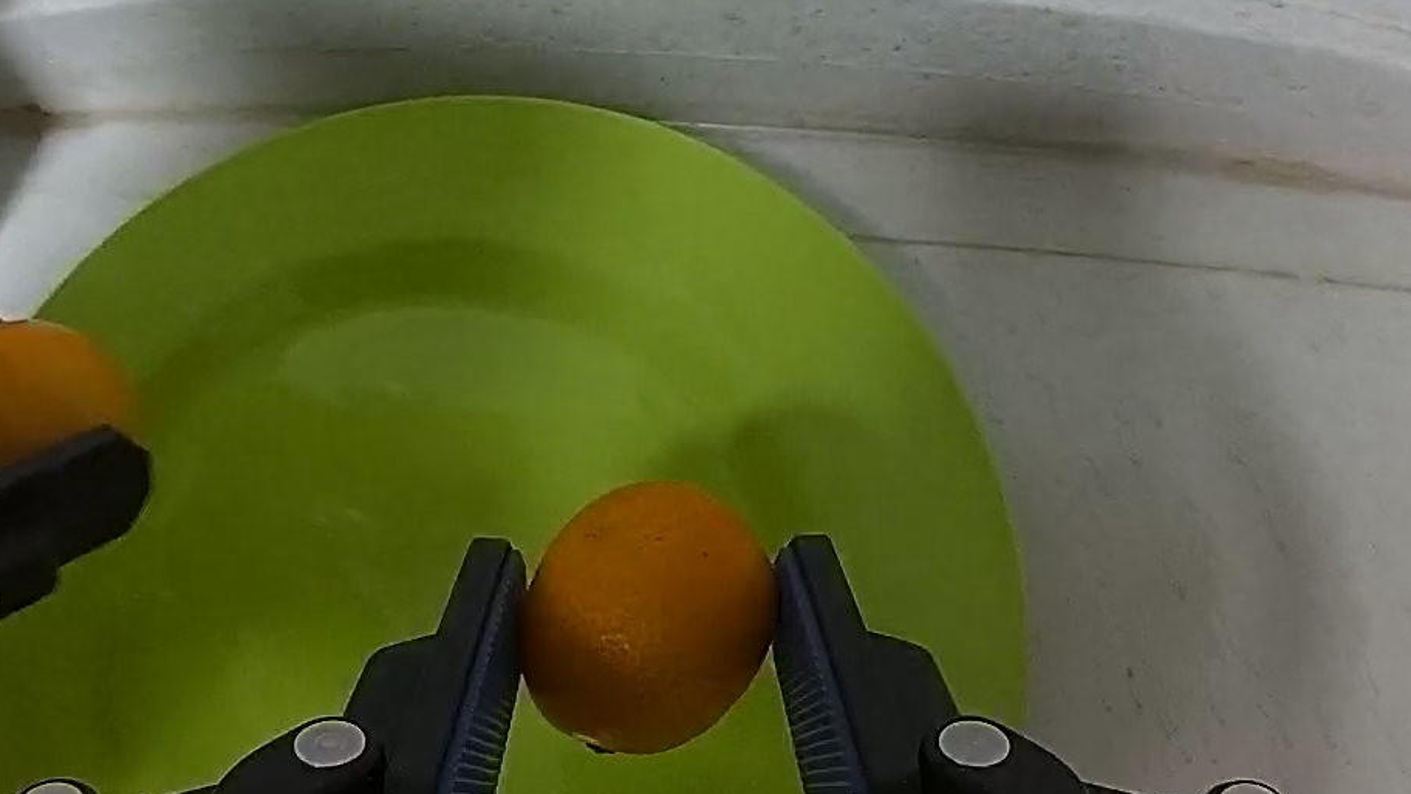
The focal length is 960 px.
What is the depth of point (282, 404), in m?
0.190
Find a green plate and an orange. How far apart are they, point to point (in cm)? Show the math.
Green plate: pixel (398, 335), depth ≈ 19.6 cm
Orange: pixel (647, 613), depth ≈ 10.2 cm
Gap across the image ≈ 5.9 cm
Depth gap = 19.6 − 10.2 = 9.4 cm
Distance = √(gap across the image² + depth gap²) = √(5.9² + 9.4²) = 11.1 cm
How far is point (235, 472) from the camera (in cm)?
18.4
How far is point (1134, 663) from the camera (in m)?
0.153
